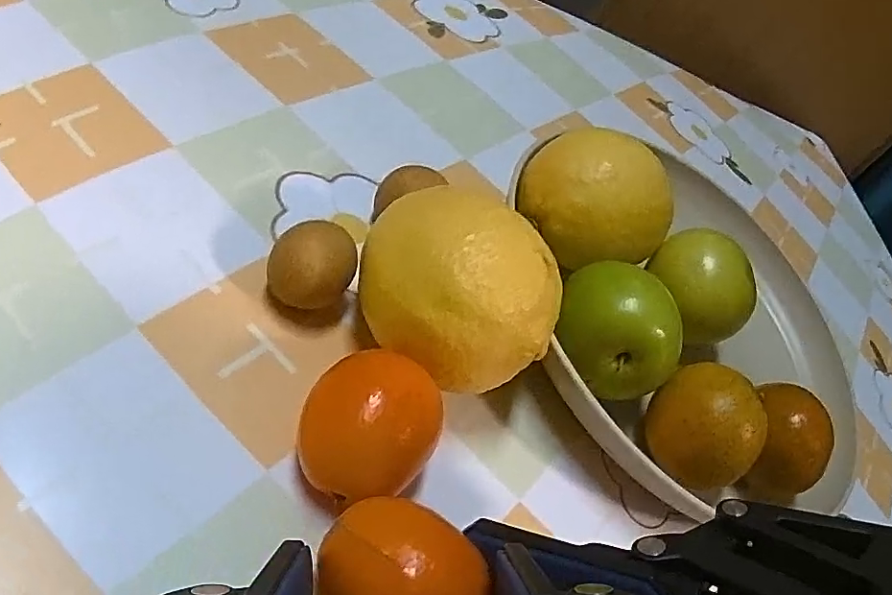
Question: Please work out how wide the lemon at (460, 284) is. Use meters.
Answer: Roughly 0.059 m.

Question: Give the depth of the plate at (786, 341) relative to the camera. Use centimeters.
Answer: Roughly 32.0 cm.

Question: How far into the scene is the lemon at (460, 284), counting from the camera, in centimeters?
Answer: Roughly 18.3 cm.

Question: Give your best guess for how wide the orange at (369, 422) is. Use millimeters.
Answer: Roughly 34 mm.

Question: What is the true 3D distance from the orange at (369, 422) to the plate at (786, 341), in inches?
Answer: Roughly 9.8 in.

